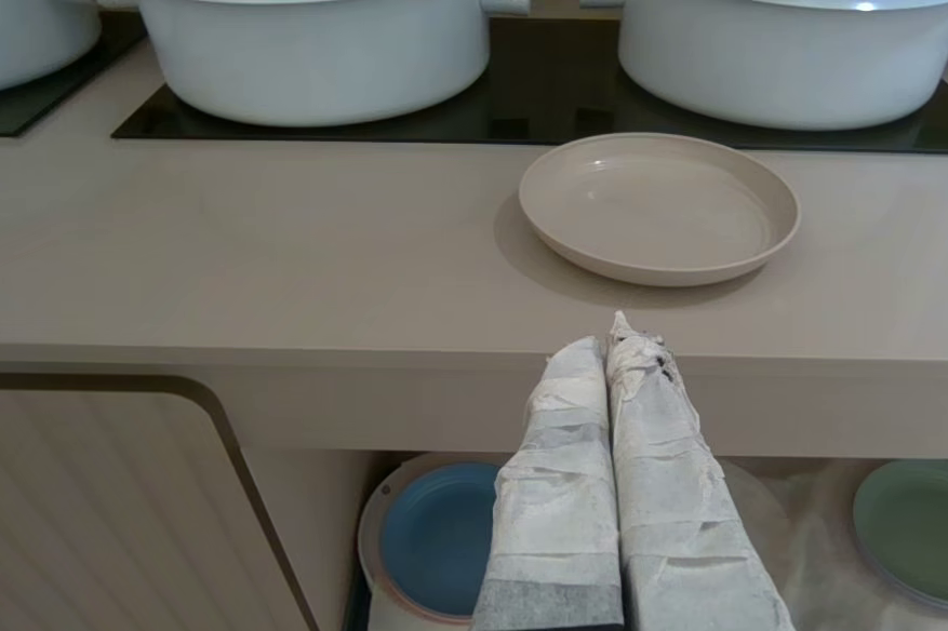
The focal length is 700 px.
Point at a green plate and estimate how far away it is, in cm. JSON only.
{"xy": [946, 527], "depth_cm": 80.1}
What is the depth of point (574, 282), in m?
0.453
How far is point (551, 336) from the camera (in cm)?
41.1
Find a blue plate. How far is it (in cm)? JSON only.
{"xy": [437, 531], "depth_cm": 79.9}
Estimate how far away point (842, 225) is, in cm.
51.1
